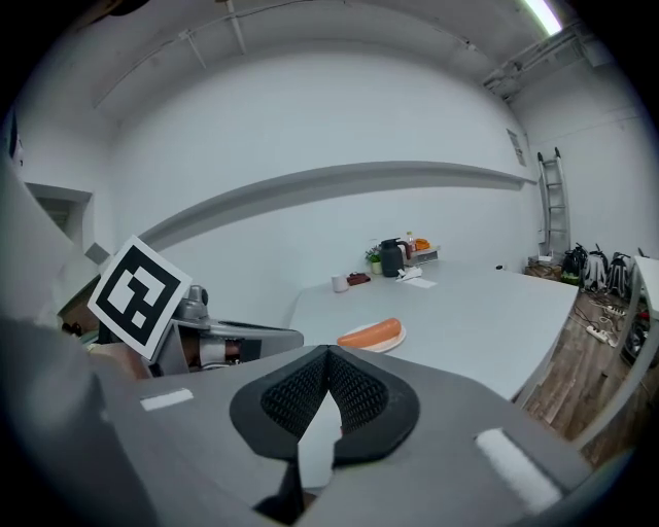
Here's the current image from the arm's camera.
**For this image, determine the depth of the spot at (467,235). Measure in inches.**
about 45.2 inches

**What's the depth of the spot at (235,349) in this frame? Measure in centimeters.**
about 10.5 centimeters

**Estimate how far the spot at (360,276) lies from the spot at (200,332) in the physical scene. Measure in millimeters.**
about 928 millimeters

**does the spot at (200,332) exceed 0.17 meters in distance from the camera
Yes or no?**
no

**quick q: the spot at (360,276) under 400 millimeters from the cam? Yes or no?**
no

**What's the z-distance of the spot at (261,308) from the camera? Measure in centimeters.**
about 103.8 centimeters

